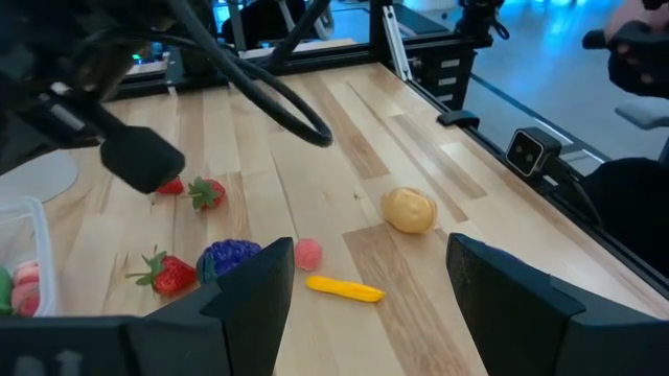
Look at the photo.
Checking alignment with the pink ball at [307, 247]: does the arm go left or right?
Left.
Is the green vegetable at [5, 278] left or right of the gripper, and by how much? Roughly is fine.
Left 29 centimetres.
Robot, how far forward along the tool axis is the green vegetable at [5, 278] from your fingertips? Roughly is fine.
About 14 centimetres.
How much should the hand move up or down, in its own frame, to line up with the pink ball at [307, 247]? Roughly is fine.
Down 10 centimetres.
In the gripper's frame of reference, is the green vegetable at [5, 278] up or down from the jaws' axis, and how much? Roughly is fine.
Down 11 centimetres.
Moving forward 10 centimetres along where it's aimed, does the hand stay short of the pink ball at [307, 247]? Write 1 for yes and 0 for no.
1
